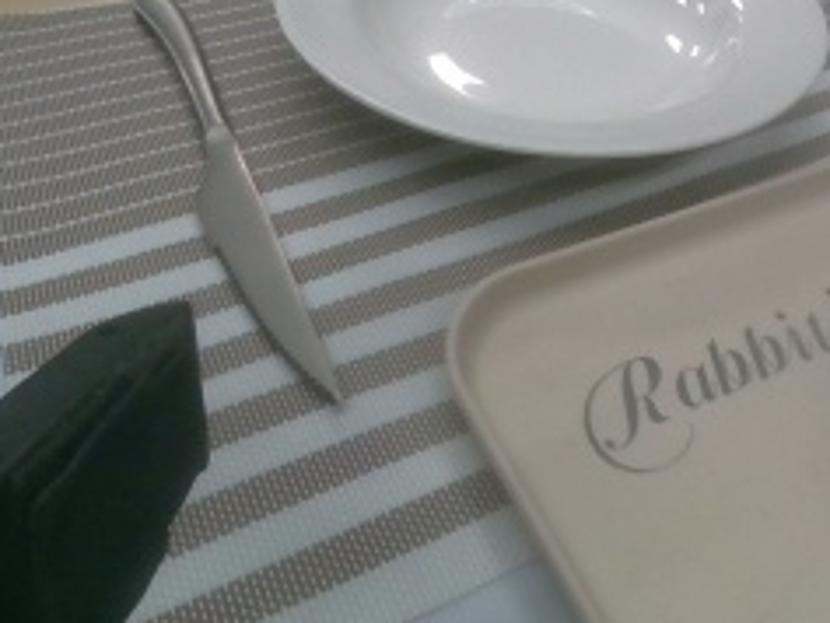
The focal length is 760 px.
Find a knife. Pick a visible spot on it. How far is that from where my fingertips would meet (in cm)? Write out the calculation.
Where the fingertips would meet: at (524, 330), depth ≈ 11.2 cm
Knife: at (239, 218), depth ≈ 24.2 cm
Forward = object depth - fingertip depth = 24.2 - 11.2 = 13.0 cm
Right of the fingertips ≈ -7.8 cm
Down from the fingertips ≈ -2.8 cm
Distance = √(forward² + right² + down²) = √(13.0² + (-7.8)² + (-2.8)²) = 15.4 cm
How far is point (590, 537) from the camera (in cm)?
17.6
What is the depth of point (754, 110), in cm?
24.6
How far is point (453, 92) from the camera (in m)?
0.291
